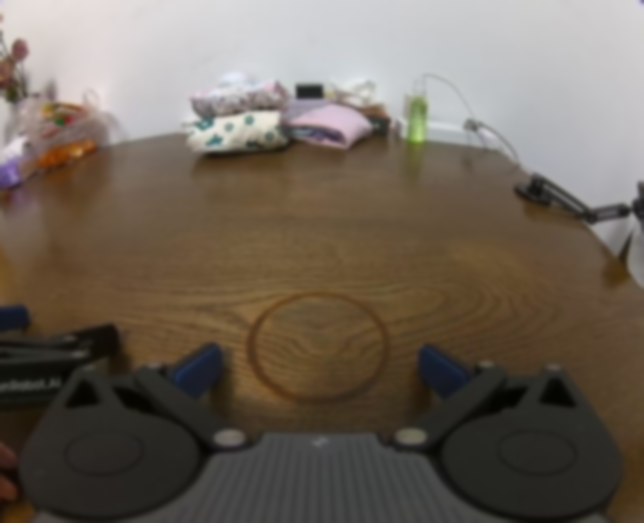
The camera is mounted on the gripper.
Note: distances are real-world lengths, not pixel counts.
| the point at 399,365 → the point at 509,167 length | 48.0 centimetres. |
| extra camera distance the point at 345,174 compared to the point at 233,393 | 23.6 centimetres. |
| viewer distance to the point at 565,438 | 4.3 centimetres. |
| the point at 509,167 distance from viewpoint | 46.1 centimetres. |
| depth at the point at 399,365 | 15.3 centimetres. |
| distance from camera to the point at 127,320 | 17.5 centimetres. |
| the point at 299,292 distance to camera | 20.0 centimetres. |
